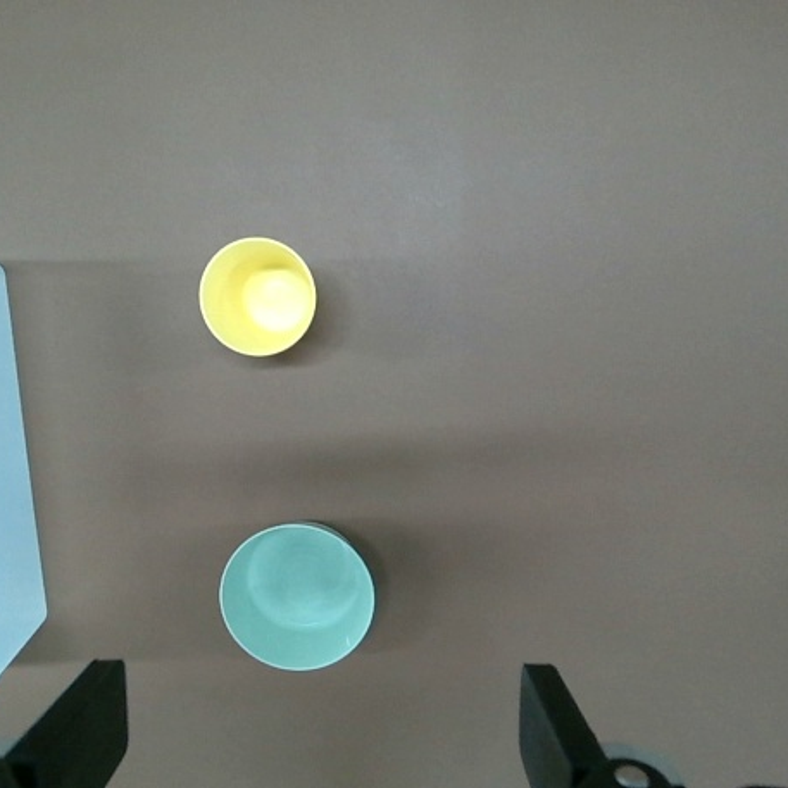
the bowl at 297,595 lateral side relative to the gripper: Left
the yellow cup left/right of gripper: Left
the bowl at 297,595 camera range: 0.57 m
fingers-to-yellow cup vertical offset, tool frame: Up by 0.13 m
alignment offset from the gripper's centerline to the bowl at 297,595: Left by 0.05 m / down by 0.12 m
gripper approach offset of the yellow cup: 0.37 m
